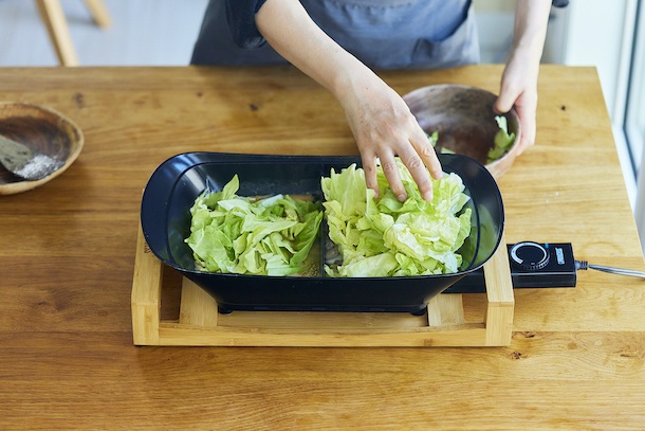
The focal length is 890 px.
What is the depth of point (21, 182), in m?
1.069
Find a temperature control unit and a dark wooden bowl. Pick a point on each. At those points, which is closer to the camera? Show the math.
Temperature control unit: at (529, 268), depth: about 95.8 cm
Dark wooden bowl: at (464, 122), depth: about 113.9 cm
Comparison: 95.8 < 113.9
Closer to the camera: temperature control unit
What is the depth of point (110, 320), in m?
0.979
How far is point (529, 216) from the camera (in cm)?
106.4
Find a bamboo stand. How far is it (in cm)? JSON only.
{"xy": [316, 324], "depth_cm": 95.9}
